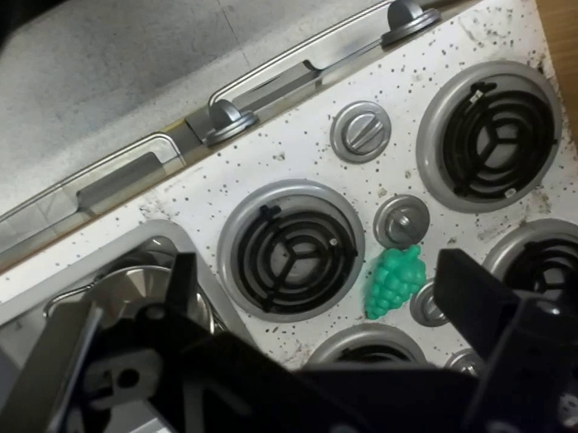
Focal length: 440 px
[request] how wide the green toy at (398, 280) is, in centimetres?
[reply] approximately 5.2 cm
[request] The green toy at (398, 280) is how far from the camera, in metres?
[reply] approximately 0.401 m
